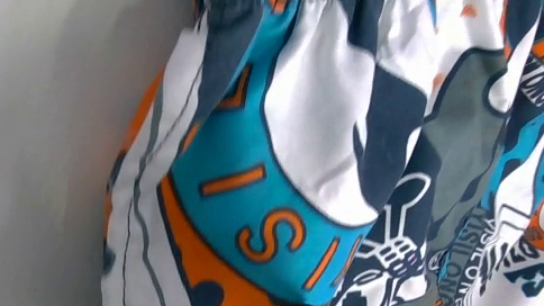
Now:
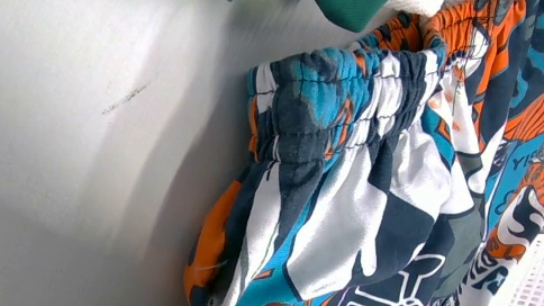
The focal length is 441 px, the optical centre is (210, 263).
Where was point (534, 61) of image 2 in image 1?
out of view
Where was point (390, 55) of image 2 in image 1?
out of view
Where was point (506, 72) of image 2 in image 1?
out of view
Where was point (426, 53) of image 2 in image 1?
out of view
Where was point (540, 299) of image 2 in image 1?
out of view
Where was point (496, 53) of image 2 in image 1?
out of view
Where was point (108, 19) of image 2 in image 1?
out of view
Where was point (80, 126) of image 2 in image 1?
out of view
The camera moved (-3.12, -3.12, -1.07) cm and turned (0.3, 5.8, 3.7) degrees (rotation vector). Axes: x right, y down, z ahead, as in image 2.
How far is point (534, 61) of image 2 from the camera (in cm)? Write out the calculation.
Same point in image 1: out of view, so can't triangulate
Depth ≈ 21.0 cm
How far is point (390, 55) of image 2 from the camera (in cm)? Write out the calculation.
Same point in image 1: out of view, so can't triangulate
Depth ≈ 13.7 cm
